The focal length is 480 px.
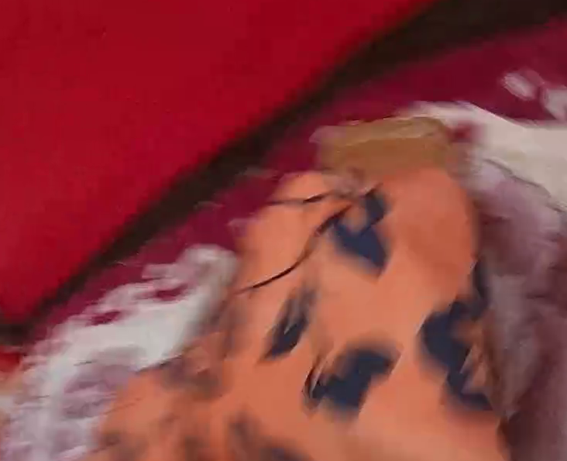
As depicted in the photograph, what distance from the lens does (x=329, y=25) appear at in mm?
313

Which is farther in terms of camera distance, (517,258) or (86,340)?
(86,340)

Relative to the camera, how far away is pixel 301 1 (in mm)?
313

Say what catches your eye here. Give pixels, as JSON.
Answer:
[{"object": "blurred cloth", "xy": [341, 448]}]

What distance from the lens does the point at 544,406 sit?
13.4 cm

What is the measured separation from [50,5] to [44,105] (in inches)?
4.59

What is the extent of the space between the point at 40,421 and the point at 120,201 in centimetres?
25.1

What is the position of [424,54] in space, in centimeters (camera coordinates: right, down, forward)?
(9.5, -12.0, 29.1)

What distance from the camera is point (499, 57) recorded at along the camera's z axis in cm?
24.4

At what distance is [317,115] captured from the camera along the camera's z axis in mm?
349

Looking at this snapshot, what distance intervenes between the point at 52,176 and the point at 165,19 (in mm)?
242

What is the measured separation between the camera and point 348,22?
0.31 metres

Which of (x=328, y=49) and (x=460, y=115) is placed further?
(x=328, y=49)

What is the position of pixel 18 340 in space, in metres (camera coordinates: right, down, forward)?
(-0.420, 0.159, 0.658)

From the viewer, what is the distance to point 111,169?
45.9 centimetres

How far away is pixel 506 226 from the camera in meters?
0.18

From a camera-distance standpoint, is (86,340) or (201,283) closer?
(201,283)

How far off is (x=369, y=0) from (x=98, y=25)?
0.795 ft
